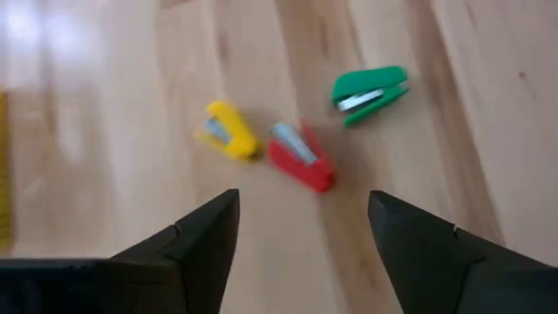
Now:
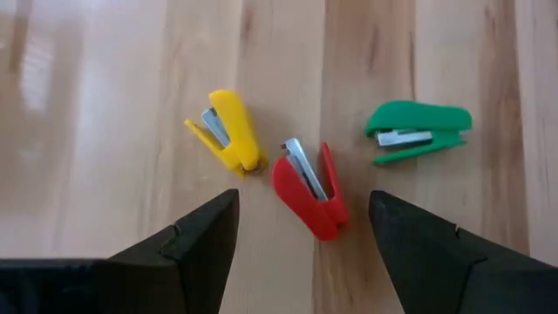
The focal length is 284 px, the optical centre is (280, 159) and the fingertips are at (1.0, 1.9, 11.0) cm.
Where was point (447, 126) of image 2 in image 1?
[390, 82]
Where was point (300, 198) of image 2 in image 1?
[294, 166]
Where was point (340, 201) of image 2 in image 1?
[326, 159]
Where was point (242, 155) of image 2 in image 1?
[242, 146]
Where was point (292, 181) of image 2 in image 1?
[285, 156]
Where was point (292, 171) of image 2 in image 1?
[282, 148]
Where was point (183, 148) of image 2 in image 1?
[196, 154]
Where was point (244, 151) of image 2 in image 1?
[243, 142]
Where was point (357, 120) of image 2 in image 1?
[324, 95]
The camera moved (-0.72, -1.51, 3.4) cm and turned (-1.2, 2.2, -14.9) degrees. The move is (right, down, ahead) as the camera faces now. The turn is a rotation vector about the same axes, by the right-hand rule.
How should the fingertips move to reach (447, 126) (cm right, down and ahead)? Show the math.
In image 1: (390, 82)
Lens distortion: small
Corrected for the turn = (390, 82) rotated by (1.2, -2.2, 14.9) degrees = (395, 106)
Shift in x = 395 - 447 = -52 px
Pixels from centre = 395 - 280 = 115 px
Depth = (focal length * move right - pixels from centre * move ahead) / shift = (284 * (-0.72) - 115 * 3.4) / (-52) = (-204.48 - 391) / (-52) = -595.48 / (-52) = 11.5 cm
Right of the camera = (x - centre x) * depth / focal length = (447 - 280) * 11.5 / 284 = 6.8 cm
Down from the camera = (y - centre y) * depth / focal length = (126 - 159) * 11.5 / 284 = -1.3 cm
Offset = (right, down, depth) - fingertips = (6.8, -1.3, 11.5) - (1.0, 1.9, 11.0) = (5.8, -3.2, 0.5) cm
If I closed now, would that point be between the fingertips? no
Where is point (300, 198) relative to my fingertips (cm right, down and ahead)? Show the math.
In image 1: (294, 166)
Lens distortion: small
Corrected for the turn = (294, 166) rotated by (1.2, -2.2, 14.9) degrees = (282, 162)
Shift in y = 162 - 198 = -36 px
Pixels from centre = 162 - 159 = 3 px
Depth = (focal length * move down - pixels from centre * move ahead) / shift = (284 * (-1.51) - 3 * 3.4) / (-36) = (-428.84 - 10.2) / (-36) = -439.04 / (-36) = 12.2 cm
Right of the camera = (x - centre x) * depth / focal length = (300 - 280) * 12.2 / 284 = 0.9 cm
Down from the camera = (y - centre y) * depth / focal length = (198 - 159) * 12.2 / 284 = 1.7 cm
Offset = (right, down, depth) - fingertips = (0.9, 1.7, 12.2) - (1.0, 1.9, 11.0) = (-0.1, -0.2, 1.2) cm
If I closed now, would that point be between the fingertips? maybe
